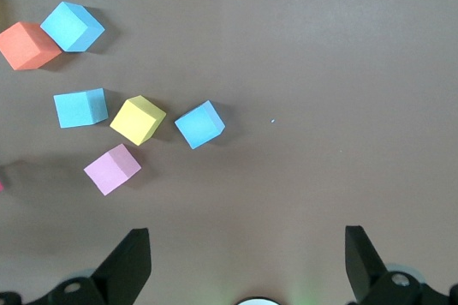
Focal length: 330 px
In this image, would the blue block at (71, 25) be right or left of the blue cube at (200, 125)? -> left
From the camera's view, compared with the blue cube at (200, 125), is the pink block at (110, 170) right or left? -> left
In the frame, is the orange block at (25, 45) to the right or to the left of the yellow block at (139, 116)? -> left
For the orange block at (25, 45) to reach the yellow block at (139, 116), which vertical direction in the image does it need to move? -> down
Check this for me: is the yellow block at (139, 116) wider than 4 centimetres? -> yes
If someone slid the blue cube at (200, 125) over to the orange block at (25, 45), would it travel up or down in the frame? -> up
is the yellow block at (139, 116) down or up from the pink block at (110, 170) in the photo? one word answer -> up
